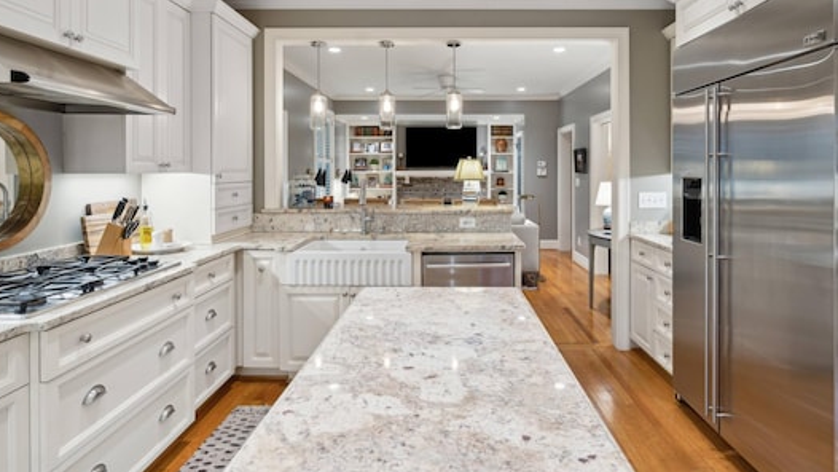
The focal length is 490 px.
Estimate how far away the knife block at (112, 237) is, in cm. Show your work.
Edge pixels: (94, 253), (131, 253)
Physical size ≈ 18.6 cm
Size in pixels = 131 - 94 = 37 px
Distance from the camera = focal length · physical size / size in pixels = 490 · 18.6 / 37 = 246.3 cm
